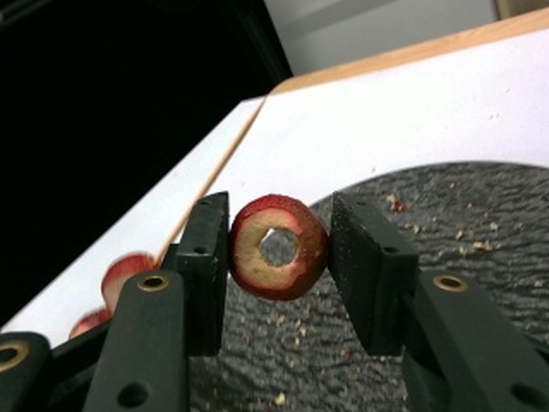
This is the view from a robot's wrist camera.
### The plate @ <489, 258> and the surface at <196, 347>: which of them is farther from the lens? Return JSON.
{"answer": "plate @ <489, 258>"}

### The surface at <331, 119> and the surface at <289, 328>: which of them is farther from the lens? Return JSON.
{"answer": "surface at <331, 119>"}

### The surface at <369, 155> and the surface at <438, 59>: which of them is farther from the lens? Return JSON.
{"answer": "surface at <438, 59>"}

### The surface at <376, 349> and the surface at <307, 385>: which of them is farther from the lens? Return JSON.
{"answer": "surface at <307, 385>"}

